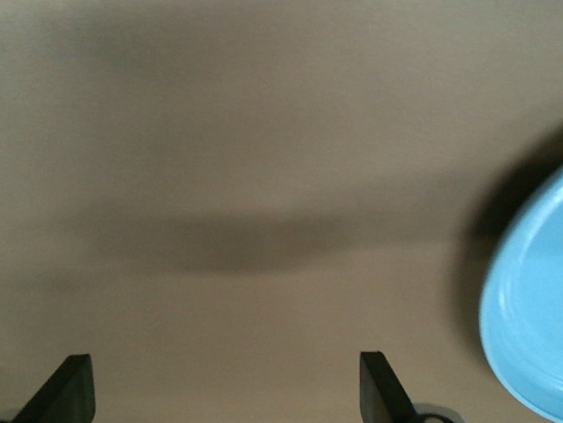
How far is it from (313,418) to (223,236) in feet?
0.491

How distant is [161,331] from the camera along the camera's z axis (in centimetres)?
27.3

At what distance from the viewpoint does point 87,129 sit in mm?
212

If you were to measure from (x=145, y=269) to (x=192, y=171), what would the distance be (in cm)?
6.8

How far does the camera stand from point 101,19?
188 millimetres

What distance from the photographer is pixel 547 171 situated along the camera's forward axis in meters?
0.215

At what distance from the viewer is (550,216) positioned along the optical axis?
0.218 metres

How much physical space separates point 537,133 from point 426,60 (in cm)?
6.2

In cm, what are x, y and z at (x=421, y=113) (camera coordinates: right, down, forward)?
(6.2, -4.4, 20.5)

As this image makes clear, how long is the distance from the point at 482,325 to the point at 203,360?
16.2 cm

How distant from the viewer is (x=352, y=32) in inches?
7.43

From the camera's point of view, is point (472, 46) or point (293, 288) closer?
point (472, 46)

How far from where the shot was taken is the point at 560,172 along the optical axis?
0.192 m

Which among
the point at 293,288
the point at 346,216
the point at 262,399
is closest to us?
the point at 346,216

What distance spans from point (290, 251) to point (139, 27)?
132 millimetres

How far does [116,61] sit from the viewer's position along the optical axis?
0.197m

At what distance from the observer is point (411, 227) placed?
0.762 feet

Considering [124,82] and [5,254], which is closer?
[124,82]

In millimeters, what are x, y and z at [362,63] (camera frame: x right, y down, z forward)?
(35, -64, 195)

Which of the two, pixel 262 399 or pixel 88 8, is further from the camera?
pixel 262 399

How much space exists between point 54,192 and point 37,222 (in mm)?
23

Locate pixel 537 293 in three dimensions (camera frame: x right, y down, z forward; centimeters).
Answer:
(13.1, 4.2, 23.9)

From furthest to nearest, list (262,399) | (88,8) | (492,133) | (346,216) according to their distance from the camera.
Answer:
(262,399) → (346,216) → (492,133) → (88,8)
